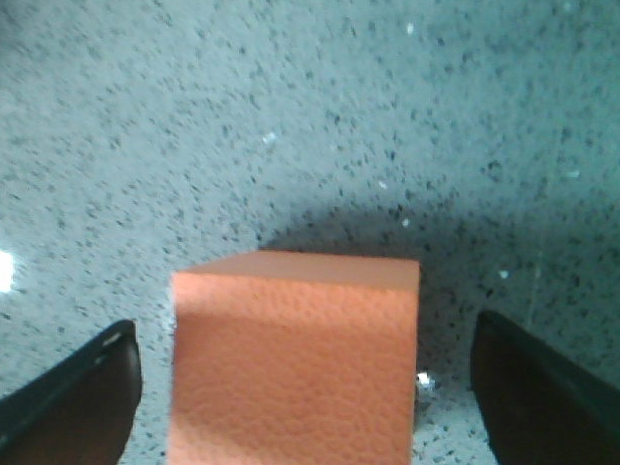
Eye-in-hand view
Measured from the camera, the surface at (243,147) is 18.0cm away.
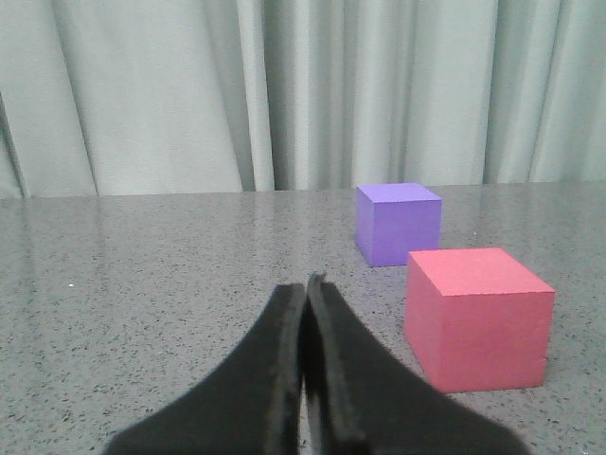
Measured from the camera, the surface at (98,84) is 60.5cm away.
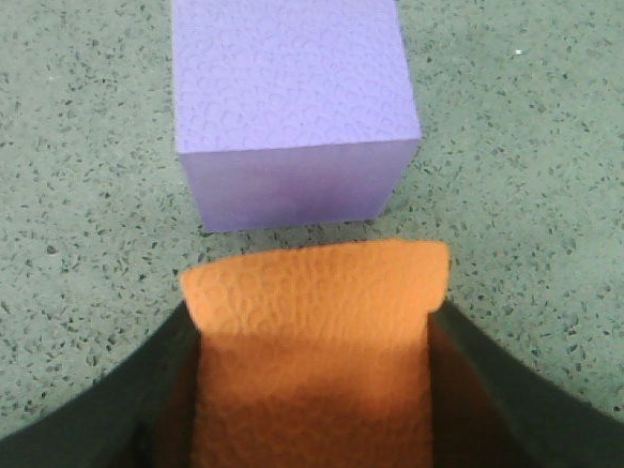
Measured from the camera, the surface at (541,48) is 21.5cm away.
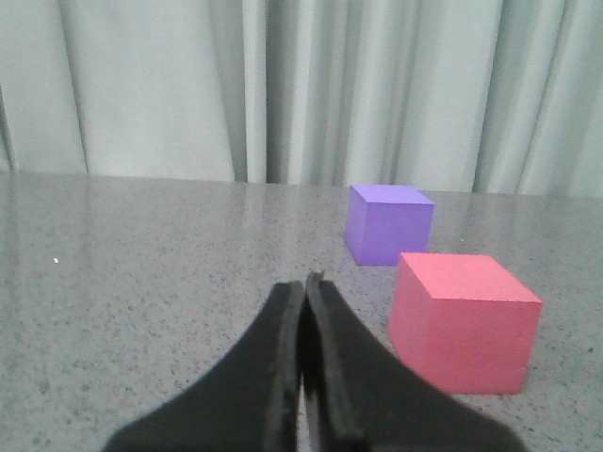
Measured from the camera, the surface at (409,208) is 39.5cm away.
